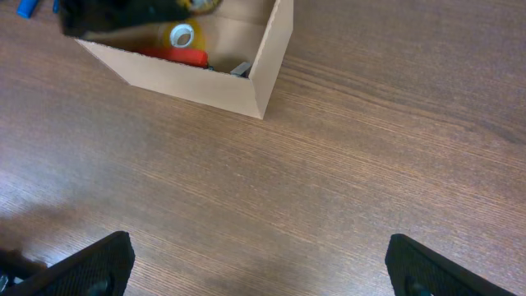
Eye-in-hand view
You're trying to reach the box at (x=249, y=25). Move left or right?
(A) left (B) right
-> (A)
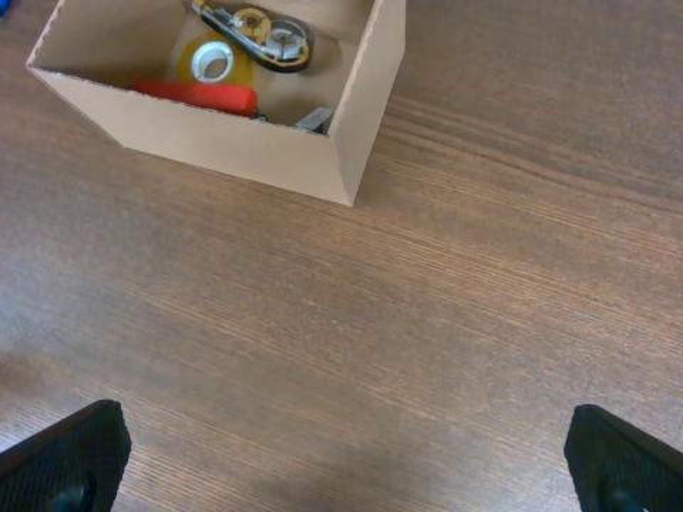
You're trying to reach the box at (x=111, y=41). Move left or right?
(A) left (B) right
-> (A)
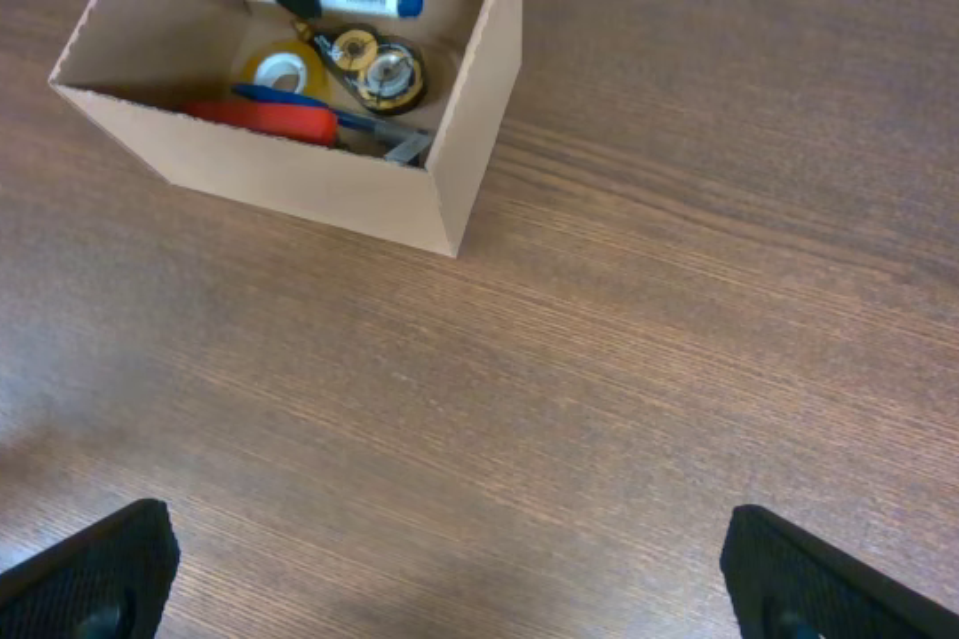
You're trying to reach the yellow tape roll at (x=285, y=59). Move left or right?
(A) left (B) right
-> (A)
